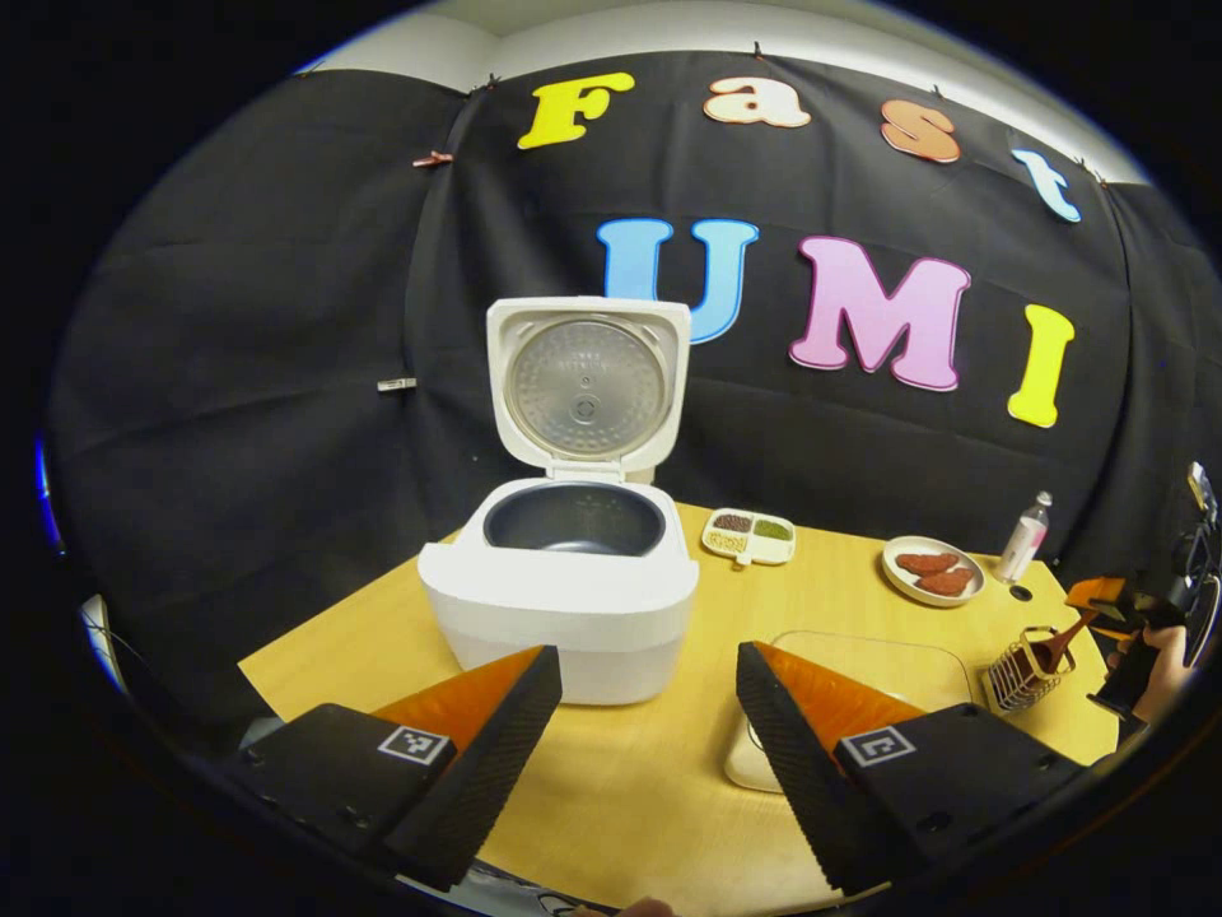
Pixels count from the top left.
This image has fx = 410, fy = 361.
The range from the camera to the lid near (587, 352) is 467 millimetres.
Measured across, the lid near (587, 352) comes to 243 millimetres.
